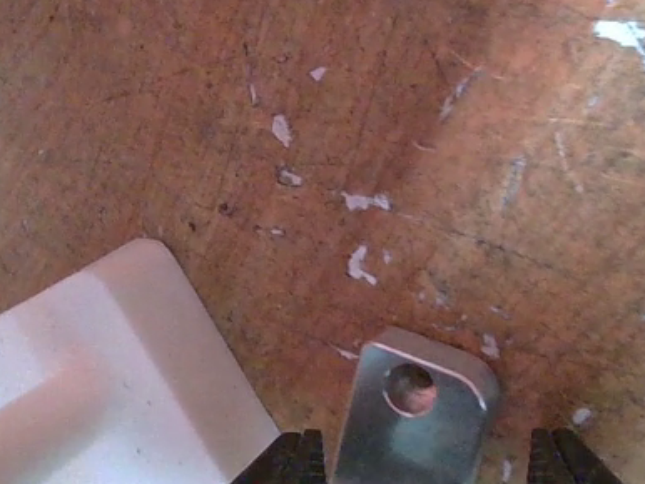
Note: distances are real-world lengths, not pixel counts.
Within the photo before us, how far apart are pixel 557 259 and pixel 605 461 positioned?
0.106 feet

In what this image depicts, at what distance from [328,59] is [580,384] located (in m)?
0.058

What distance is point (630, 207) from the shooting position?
0.076 metres

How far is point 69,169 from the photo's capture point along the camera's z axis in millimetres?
124

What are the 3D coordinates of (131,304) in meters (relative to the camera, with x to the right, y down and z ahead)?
(-0.030, 0.010, 0.110)

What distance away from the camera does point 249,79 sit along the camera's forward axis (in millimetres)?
98

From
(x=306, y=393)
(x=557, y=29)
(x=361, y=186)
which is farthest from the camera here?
(x=306, y=393)

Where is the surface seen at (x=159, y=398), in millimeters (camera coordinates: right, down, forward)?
(-26, 26, 112)

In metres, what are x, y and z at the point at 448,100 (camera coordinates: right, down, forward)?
(0.016, -0.018, 0.083)

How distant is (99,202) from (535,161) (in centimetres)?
7.9

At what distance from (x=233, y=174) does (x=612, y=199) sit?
5.8cm

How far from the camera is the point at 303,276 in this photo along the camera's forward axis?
10.6 centimetres

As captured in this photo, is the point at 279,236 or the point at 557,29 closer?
the point at 557,29

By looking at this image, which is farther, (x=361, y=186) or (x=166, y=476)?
(x=166, y=476)

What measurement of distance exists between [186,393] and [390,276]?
0.040m

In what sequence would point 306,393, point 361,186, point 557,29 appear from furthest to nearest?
1. point 306,393
2. point 361,186
3. point 557,29

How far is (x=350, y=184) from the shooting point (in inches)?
3.77

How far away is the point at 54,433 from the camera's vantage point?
11.1 centimetres

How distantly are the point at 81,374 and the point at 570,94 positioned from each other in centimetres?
9.0

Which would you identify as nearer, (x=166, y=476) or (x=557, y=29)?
(x=557, y=29)

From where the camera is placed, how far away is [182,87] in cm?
10.4

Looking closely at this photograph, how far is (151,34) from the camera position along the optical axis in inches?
4.08

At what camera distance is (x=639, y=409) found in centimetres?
8.5
